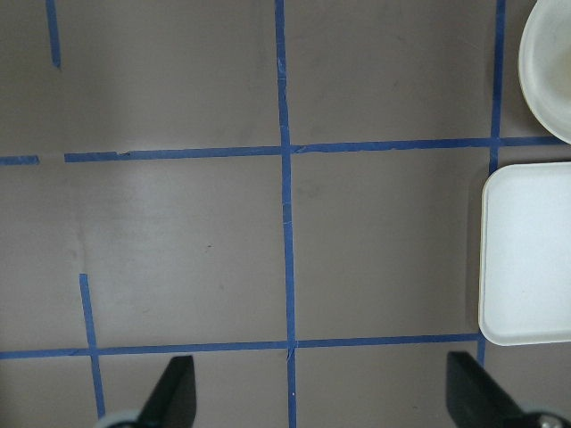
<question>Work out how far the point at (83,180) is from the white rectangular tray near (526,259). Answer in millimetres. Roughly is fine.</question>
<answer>528 mm</answer>
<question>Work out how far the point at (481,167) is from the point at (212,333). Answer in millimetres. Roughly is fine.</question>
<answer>376 mm</answer>
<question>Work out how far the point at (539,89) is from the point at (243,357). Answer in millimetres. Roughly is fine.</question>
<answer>463 mm</answer>
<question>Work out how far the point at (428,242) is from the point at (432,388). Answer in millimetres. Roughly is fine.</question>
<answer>194 mm</answer>
